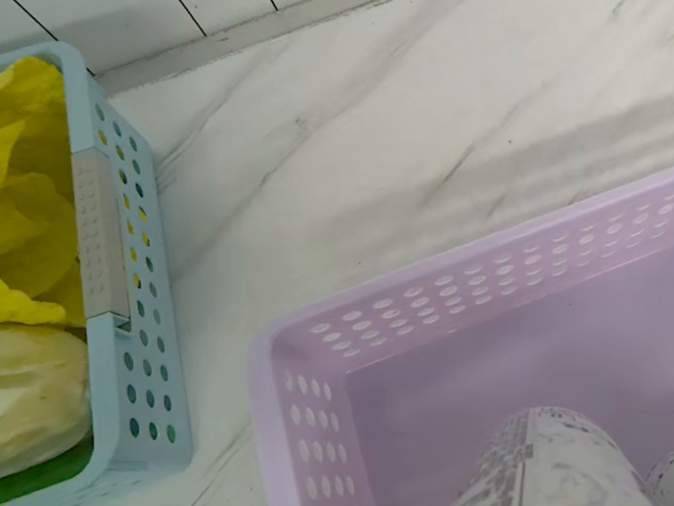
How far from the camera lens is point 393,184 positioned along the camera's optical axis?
36.0 cm

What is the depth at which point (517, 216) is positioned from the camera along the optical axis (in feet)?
1.084

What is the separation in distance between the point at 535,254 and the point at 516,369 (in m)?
0.064

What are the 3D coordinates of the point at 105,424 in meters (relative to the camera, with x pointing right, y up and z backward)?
(-0.085, -0.063, -0.282)

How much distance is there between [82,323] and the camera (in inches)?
13.69

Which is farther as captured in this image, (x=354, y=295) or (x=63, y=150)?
(x=63, y=150)

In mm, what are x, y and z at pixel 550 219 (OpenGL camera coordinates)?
(94, 14, -252)

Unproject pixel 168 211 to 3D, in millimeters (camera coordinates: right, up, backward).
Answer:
(-89, 23, -399)

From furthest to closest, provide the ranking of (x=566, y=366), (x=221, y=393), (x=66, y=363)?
1. (x=221, y=393)
2. (x=66, y=363)
3. (x=566, y=366)

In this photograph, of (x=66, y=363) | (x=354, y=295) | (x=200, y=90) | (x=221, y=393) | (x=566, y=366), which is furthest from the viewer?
(x=200, y=90)

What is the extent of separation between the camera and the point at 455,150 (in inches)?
13.96

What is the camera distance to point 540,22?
364 mm

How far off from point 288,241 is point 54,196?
10.7cm

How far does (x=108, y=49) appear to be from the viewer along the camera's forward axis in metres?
0.425

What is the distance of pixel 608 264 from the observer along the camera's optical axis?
0.987ft

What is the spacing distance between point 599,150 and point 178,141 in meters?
0.254

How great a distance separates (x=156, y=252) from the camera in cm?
37.7

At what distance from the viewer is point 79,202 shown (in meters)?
0.312

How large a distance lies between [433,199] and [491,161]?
4.0 cm

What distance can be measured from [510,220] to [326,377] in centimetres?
12.6

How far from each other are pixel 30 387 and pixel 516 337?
0.217 metres

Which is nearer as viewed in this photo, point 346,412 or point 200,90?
point 346,412

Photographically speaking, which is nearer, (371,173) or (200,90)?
(371,173)
